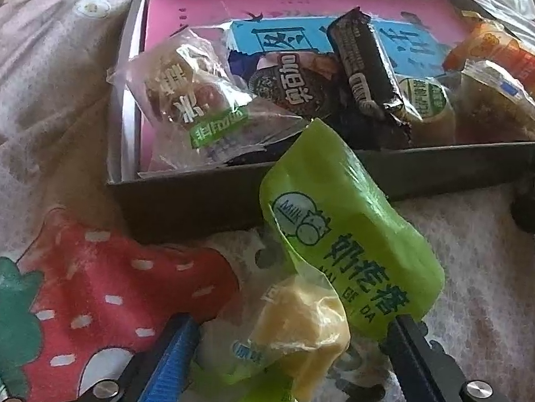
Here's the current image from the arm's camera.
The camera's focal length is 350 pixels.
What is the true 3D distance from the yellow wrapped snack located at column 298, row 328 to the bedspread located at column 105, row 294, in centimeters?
Just about 6.2 cm.
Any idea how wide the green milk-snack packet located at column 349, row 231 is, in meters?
Something like 0.033 m.
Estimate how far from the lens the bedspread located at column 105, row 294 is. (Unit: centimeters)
Its depth is about 9.9 cm.
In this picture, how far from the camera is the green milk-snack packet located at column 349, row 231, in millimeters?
111 mm from the camera.
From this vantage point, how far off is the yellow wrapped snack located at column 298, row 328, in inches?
It's roughly 3.8 in from the lens.
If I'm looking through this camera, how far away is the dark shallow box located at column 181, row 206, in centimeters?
Roughly 11.5 cm.
